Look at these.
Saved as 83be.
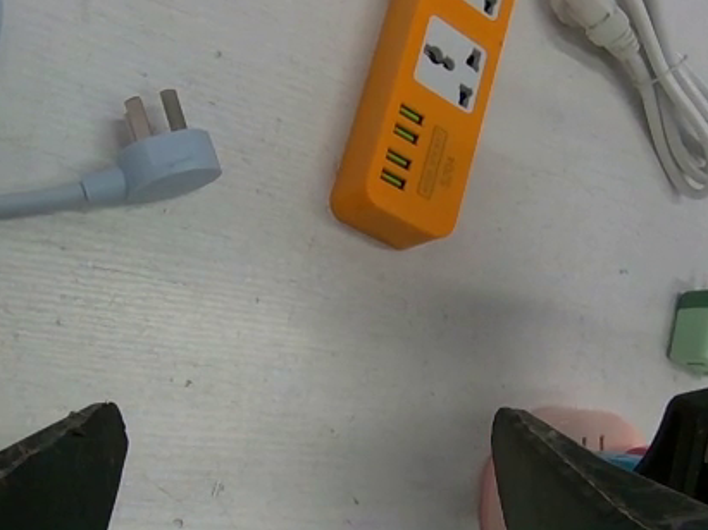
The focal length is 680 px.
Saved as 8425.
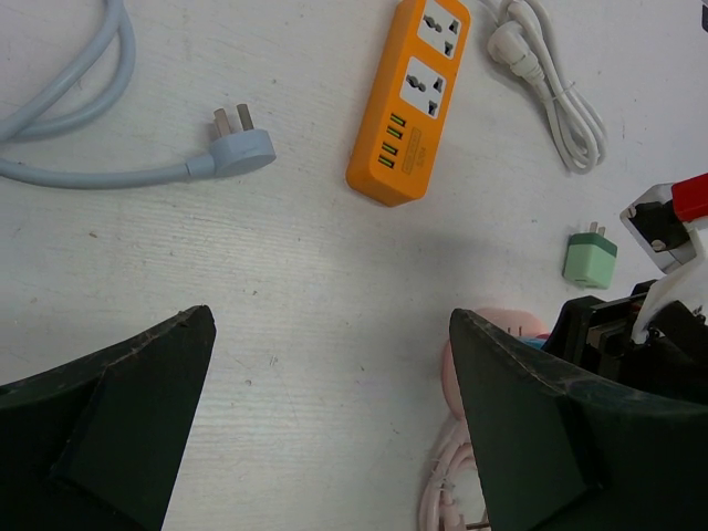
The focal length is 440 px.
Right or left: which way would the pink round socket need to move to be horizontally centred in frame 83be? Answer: left
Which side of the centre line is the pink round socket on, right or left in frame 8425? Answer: right
